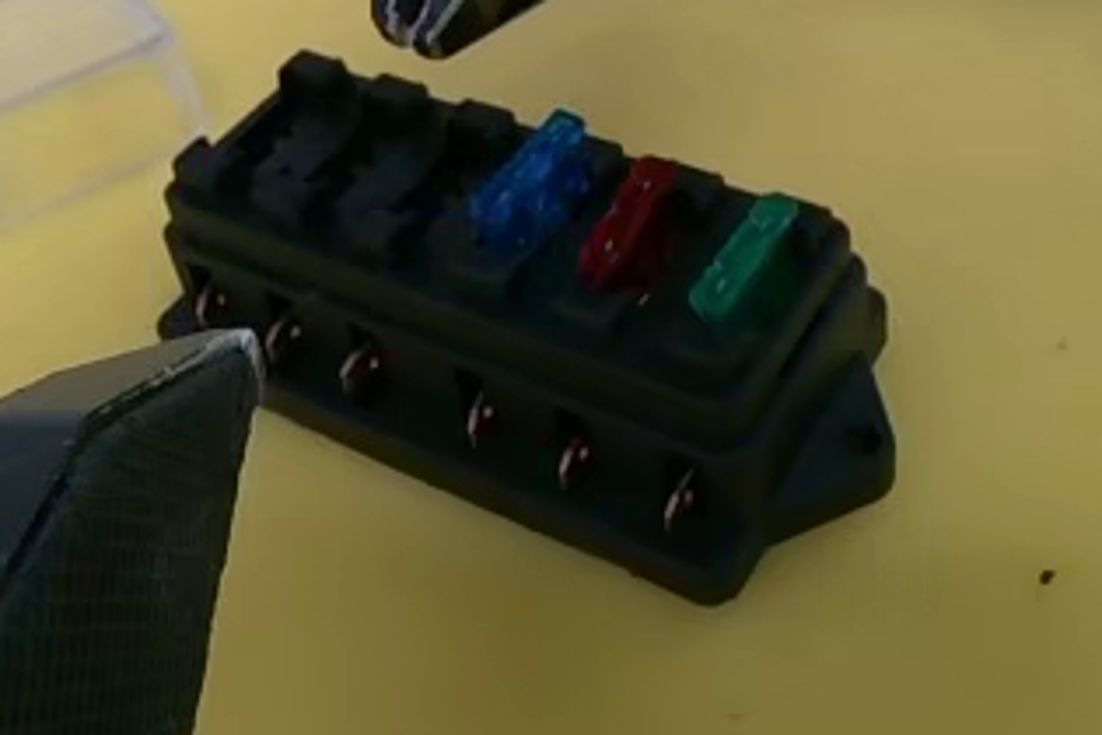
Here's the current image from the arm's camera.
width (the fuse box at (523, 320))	48 mm
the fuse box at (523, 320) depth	156 mm
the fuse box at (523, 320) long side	100 mm
